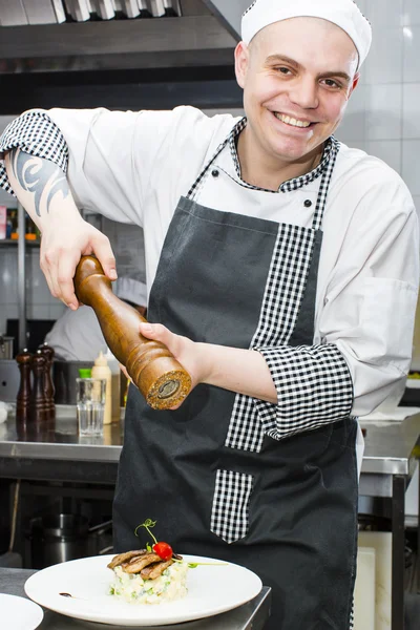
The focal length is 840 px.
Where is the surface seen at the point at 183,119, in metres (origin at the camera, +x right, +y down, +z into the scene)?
(-0.05, -0.36, 1.55)

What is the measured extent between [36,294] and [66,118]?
14.8 feet

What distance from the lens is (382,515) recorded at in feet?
7.14

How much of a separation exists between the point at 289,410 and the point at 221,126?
1.88 ft

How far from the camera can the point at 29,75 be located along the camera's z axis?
3777 mm

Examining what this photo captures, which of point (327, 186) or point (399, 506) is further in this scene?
point (399, 506)

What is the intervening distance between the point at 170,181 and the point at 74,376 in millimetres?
1638

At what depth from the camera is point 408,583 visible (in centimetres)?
383

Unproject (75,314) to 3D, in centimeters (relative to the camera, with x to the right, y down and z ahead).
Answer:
(-79, 0, 493)

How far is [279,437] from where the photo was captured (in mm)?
1305

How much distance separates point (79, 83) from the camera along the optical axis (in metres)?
3.88

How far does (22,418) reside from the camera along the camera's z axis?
280 cm

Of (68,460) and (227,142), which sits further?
(68,460)

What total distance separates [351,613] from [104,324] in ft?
2.42

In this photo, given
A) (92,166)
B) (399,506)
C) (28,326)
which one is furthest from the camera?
(28,326)

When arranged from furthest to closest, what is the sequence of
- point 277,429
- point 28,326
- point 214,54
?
point 28,326 > point 214,54 > point 277,429

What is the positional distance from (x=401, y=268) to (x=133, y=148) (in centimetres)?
54

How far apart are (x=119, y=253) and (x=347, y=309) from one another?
4.54m

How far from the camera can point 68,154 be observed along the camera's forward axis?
151 centimetres

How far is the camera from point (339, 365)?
128 centimetres

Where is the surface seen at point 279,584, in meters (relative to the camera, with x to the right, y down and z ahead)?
(0.11, 0.44, 1.37)

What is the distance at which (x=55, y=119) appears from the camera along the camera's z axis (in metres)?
1.51

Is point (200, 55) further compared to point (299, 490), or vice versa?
point (200, 55)
